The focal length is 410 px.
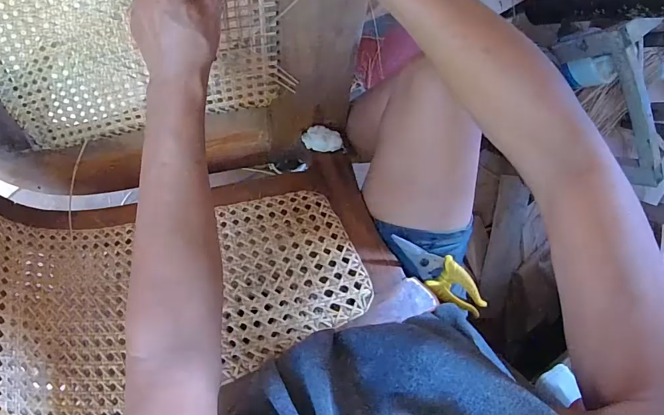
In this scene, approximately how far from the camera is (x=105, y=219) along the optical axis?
0.462 m

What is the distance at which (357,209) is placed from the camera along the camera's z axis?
1.673 feet

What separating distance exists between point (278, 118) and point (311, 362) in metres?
0.318

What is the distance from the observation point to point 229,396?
366mm

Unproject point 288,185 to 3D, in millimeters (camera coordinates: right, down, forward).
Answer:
(-55, -28, 520)

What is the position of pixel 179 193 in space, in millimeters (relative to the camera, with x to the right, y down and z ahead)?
(-115, -10, 292)

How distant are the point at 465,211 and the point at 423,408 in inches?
10.79

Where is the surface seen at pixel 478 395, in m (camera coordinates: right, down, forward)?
(0.100, 0.118, 0.232)

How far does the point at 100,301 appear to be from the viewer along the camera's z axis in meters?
0.390

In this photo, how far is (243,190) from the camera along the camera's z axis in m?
0.508

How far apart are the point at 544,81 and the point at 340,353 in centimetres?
27.3

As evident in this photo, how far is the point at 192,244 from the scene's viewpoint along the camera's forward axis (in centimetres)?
29.3

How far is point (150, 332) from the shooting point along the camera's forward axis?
26.7 centimetres

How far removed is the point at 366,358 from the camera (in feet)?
1.104

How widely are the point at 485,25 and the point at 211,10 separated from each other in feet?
0.705

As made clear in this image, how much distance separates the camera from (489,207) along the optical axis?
41.08 inches
